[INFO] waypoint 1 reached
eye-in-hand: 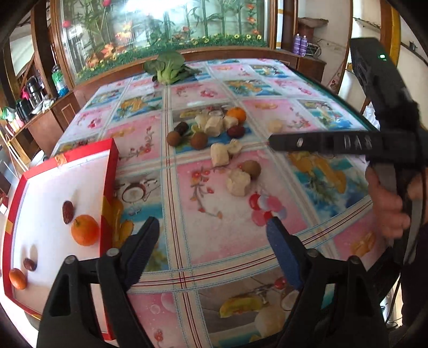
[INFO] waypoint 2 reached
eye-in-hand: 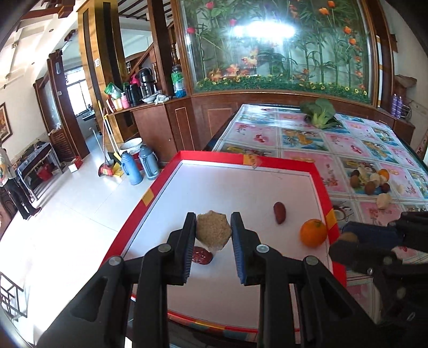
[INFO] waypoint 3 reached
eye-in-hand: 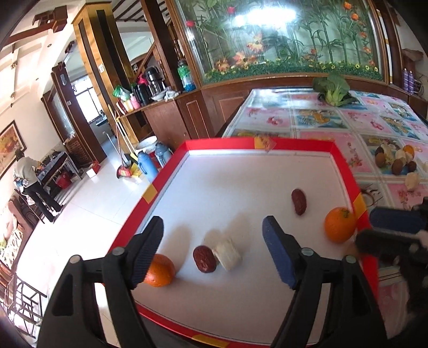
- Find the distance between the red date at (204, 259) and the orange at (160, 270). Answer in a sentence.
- The 3D distance between the red date at (204, 259) and the orange at (160, 270) comes to 0.041 m.
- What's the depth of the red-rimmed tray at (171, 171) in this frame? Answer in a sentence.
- The red-rimmed tray at (171, 171) appears at a camera distance of 0.252 m.
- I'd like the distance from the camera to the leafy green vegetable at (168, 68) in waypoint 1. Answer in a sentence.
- As far as I can tell, the leafy green vegetable at (168, 68) in waypoint 1 is 0.370 m from the camera.
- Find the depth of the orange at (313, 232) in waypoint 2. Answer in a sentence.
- Along the camera's viewing axis, the orange at (313, 232) in waypoint 2 is 0.149 m out.
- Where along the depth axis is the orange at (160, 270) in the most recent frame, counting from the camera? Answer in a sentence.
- The depth of the orange at (160, 270) in the most recent frame is 0.118 m.
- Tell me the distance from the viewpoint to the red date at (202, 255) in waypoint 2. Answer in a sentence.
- The z-distance from the camera to the red date at (202, 255) in waypoint 2 is 0.157 m.
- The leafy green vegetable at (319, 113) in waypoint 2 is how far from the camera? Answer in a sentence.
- The camera sees the leafy green vegetable at (319, 113) in waypoint 2 at a depth of 0.407 m.
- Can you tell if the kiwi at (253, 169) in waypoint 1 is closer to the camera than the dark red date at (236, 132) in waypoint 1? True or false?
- true
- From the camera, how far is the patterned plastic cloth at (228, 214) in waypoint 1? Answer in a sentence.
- As far as I can tell, the patterned plastic cloth at (228, 214) in waypoint 1 is 0.162 m from the camera.
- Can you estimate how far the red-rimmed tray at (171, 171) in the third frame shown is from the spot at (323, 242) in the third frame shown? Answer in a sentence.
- Between the spot at (323, 242) in the third frame shown and the red-rimmed tray at (171, 171) in the third frame shown, the distance is 0.226 m.
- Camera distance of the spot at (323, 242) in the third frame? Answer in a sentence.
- The estimated depth of the spot at (323, 242) in the third frame from the camera is 0.122 m.
